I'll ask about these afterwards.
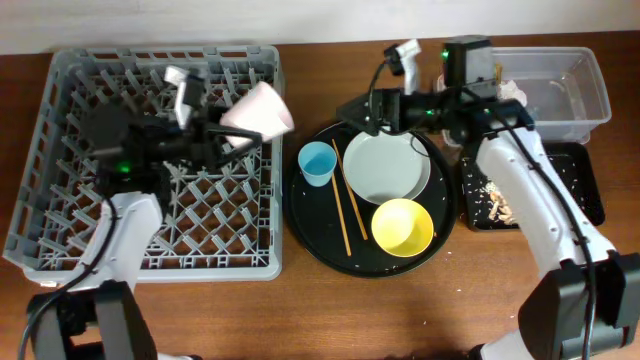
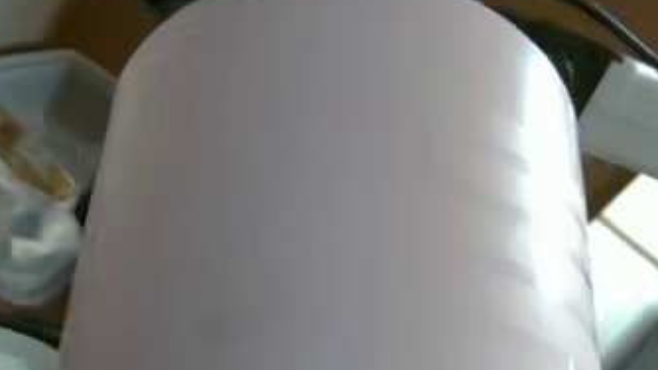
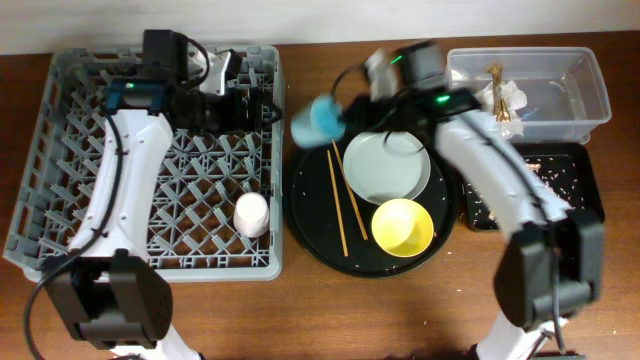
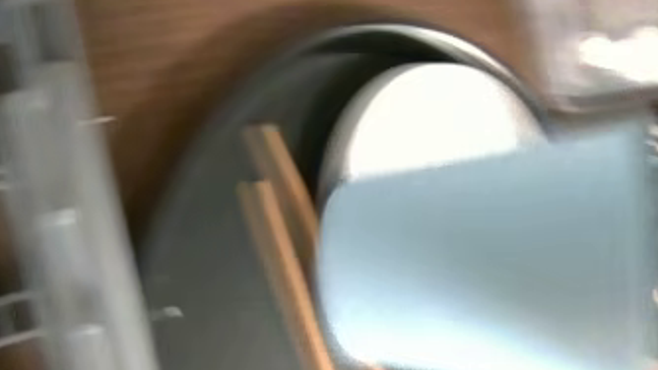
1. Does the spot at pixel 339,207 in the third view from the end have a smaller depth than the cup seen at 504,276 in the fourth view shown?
yes
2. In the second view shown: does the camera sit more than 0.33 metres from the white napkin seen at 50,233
yes
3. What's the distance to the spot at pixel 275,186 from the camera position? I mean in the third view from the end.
about 0.065 metres
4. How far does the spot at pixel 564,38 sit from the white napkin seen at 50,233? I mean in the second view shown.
about 0.440 metres
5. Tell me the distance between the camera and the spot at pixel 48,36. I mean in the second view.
about 0.976 metres
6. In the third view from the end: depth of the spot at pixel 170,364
about 0.059 metres
